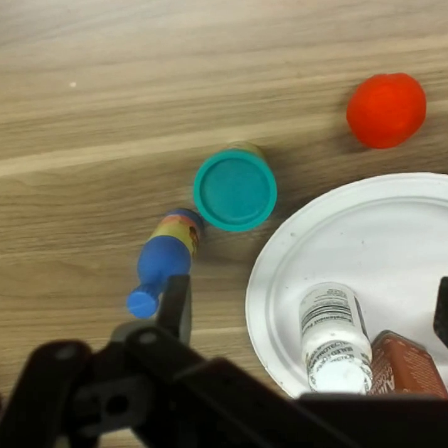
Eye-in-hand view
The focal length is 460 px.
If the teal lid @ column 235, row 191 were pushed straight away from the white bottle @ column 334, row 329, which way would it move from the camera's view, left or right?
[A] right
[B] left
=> B
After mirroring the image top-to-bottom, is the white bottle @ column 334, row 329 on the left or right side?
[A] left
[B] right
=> B
